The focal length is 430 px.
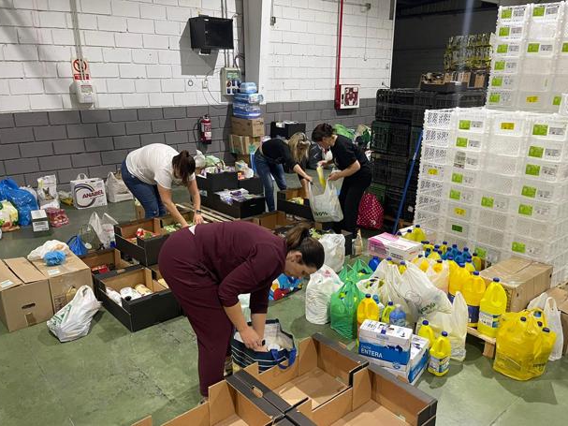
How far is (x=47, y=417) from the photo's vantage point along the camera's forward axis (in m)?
2.35

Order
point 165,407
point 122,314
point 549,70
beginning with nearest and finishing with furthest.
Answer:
point 165,407 < point 122,314 < point 549,70

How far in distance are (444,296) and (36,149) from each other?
219 inches

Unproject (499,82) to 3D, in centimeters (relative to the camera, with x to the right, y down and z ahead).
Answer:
(205, -124, 406)

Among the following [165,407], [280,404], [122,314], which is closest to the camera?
[280,404]

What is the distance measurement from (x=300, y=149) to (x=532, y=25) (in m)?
2.34

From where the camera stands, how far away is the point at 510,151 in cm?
325

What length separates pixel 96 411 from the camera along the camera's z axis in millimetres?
2390

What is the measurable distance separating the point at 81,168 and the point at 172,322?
395 centimetres

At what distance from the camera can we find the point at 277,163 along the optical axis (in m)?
4.89

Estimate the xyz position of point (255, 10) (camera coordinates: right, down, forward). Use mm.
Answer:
(-460, -3321, 7083)

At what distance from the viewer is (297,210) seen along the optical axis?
4662 mm

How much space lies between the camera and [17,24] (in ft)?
17.8

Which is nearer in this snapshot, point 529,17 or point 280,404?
point 280,404

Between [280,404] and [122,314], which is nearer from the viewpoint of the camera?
[280,404]

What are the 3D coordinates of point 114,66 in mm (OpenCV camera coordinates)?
(-2432, -2111, 6229)

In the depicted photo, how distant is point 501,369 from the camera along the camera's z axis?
2.68 m

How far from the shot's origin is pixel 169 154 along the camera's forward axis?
3686 mm

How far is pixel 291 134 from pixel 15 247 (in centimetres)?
471

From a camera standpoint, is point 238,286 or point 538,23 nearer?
point 238,286

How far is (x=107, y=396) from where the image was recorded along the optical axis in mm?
2506

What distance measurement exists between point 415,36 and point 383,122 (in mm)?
10198

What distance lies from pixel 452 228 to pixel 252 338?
2381mm
